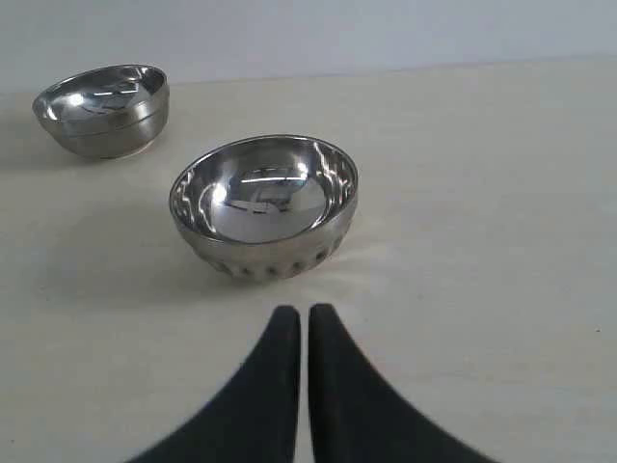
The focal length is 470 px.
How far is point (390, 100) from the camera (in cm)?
58.2
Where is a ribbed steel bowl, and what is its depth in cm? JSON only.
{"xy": [262, 205], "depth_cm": 36.4}
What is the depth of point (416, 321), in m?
0.32
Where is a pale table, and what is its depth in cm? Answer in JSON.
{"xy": [500, 289], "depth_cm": 33.3}
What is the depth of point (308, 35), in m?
0.62
